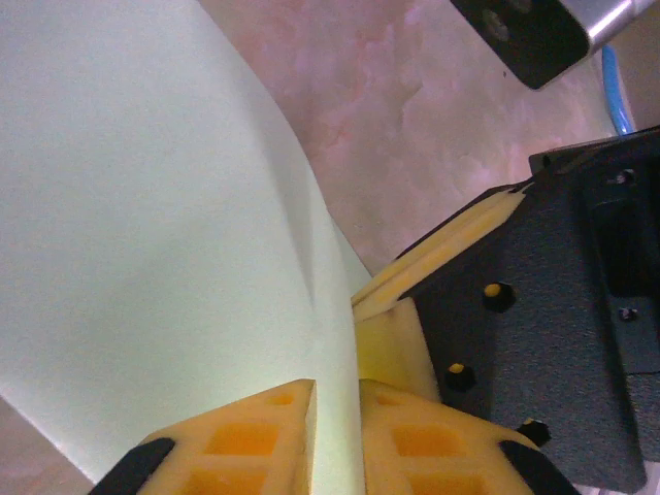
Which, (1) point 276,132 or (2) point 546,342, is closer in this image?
(2) point 546,342

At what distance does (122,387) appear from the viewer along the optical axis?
10.3 cm

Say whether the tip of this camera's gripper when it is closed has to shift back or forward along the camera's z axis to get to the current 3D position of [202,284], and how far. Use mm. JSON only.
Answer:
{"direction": "forward", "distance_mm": 21}

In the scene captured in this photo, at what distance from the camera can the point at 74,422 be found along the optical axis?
9.6 cm

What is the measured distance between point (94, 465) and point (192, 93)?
103mm

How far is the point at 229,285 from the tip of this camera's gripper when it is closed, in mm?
44

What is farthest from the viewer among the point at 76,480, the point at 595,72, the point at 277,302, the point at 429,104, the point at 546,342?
the point at 595,72

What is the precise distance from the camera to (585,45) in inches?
3.03

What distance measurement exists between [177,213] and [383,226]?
7.7cm

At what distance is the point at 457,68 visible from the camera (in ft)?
0.636

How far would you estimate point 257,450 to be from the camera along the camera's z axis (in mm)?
72

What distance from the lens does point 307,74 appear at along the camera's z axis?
5.70 inches

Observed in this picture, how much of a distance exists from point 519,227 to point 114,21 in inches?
4.60

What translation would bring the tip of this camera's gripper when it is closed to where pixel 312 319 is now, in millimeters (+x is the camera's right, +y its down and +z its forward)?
(-7, -6, 37)

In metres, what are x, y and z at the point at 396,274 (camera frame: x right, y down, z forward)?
(0.017, 0.007, 0.105)

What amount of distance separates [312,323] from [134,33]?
0.100m

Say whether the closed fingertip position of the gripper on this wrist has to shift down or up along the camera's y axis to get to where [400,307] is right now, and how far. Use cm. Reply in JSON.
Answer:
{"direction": "up", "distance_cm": 1.8}

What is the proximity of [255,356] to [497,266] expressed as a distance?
0.255ft

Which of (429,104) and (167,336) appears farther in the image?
(429,104)

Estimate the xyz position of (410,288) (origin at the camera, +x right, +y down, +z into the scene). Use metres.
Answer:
(0.017, 0.008, 0.083)

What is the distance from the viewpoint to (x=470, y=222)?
98 mm

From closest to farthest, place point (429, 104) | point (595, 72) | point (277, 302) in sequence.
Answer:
point (277, 302), point (429, 104), point (595, 72)

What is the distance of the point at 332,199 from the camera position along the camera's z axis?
14.5cm

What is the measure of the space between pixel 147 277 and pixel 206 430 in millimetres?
55

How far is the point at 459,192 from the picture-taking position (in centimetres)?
18.5

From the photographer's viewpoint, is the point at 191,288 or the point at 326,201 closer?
the point at 191,288

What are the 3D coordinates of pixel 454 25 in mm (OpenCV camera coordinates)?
(61, -108, 196)
